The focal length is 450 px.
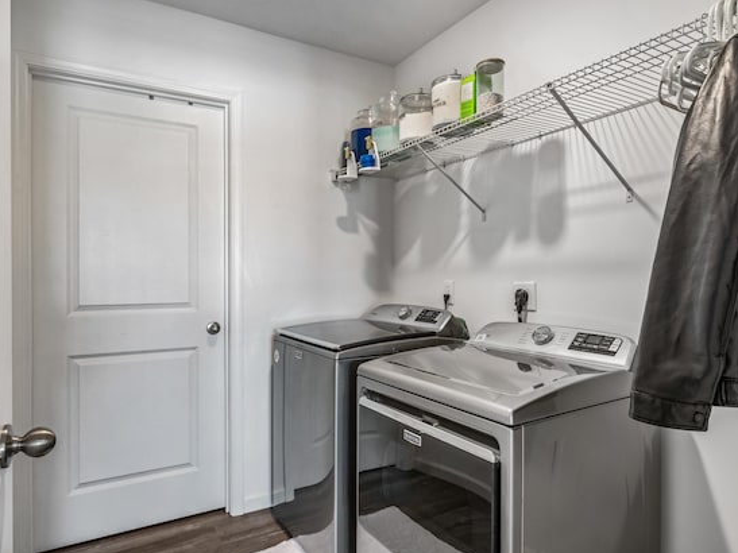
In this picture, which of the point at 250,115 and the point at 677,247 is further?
the point at 250,115

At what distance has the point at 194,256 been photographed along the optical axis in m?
2.23

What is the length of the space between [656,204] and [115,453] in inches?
94.6

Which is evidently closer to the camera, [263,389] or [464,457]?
[464,457]

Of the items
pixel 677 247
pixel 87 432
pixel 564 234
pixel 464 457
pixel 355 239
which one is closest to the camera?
pixel 677 247

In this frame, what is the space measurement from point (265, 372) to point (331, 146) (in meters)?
1.29

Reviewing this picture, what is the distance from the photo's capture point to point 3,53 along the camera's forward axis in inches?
27.0

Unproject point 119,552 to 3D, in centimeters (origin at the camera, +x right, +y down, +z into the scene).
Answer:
(-107, 118, 194)

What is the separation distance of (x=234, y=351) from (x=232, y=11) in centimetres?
165

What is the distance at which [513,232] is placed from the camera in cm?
188

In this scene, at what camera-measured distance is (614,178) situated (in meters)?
1.47

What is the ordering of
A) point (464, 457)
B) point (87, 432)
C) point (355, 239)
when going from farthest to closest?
point (355, 239) > point (87, 432) > point (464, 457)

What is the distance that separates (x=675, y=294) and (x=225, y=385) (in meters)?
2.06

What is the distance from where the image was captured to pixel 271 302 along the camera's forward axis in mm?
2349

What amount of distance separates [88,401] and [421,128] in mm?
1906

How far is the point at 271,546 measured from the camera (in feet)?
6.48

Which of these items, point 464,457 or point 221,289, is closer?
point 464,457

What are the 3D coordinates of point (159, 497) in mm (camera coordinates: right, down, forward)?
(-999, 1055, 2158)

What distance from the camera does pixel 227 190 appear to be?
2290mm

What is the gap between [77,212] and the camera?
2.00 meters

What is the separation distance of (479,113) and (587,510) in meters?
1.27

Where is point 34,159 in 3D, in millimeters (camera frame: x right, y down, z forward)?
(-1417, -495, 1920)

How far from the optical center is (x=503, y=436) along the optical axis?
1.04 metres
